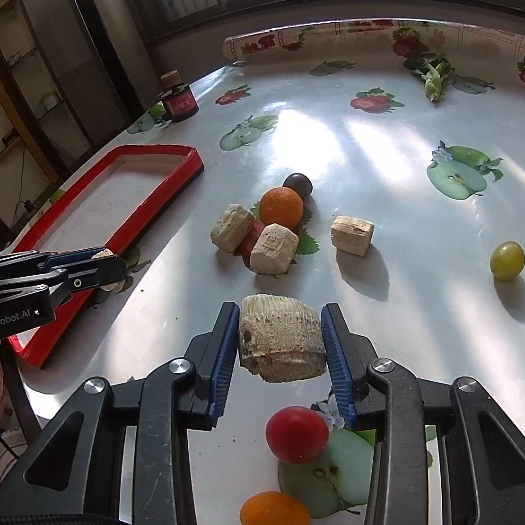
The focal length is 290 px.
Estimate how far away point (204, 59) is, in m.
1.628
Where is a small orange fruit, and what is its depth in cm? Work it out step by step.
Pixel: (280, 205)
Edge pixels: (259, 203), (302, 211)
Size in pixels = √((302 - 259)² + (211 - 203)²) = 44 px
Physical size ≈ 3.5 cm
Depth = focal length · physical size / size in pixels = 290 · 3.5 / 44 = 23.1 cm
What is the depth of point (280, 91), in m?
0.455
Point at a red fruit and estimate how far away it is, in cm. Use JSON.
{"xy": [295, 432], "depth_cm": 11.7}
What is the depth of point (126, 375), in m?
0.183
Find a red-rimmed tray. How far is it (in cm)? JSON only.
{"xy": [153, 173], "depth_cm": 36.3}
